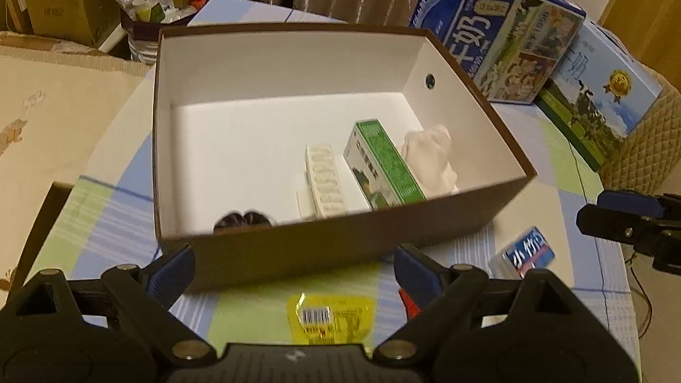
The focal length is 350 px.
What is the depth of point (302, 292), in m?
0.319
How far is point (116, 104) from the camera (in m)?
0.809
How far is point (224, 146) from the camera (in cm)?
41.0
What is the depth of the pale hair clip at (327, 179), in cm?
34.0
